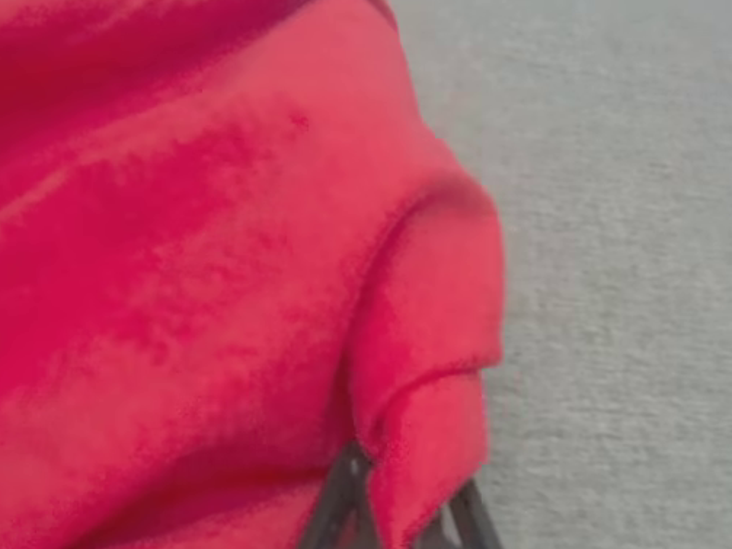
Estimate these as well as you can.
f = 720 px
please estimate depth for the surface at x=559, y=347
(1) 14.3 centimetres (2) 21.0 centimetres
1
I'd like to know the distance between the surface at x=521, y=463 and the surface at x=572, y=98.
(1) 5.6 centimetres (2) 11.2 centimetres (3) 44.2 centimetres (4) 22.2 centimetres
2
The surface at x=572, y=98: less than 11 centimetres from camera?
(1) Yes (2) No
2
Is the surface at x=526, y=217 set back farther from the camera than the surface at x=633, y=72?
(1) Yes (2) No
2
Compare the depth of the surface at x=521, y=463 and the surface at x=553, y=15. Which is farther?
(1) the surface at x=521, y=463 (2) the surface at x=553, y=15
2
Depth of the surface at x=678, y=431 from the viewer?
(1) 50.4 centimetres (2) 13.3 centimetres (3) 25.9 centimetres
2
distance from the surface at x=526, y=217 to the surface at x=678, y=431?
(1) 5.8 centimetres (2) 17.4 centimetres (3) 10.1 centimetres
1
